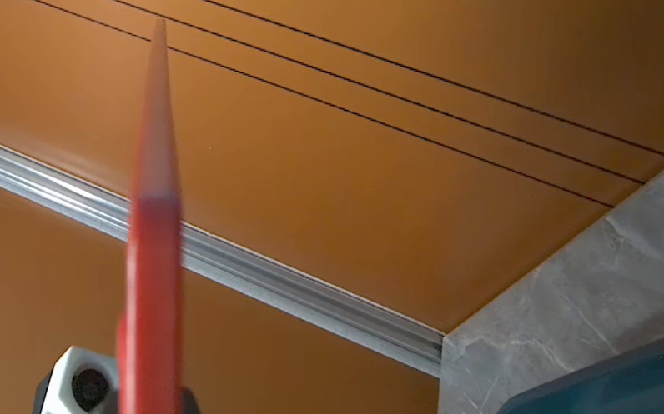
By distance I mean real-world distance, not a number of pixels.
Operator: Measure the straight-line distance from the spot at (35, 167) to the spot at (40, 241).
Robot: Around 10.6 centimetres, point to point.
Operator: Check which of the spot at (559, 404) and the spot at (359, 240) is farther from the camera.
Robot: Farther: the spot at (359, 240)
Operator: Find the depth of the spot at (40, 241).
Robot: 75.6 centimetres.
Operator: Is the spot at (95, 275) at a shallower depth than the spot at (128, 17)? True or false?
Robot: false
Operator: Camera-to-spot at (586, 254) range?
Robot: It's about 58.5 centimetres away.
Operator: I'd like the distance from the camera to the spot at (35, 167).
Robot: I'd estimate 76.9 centimetres.
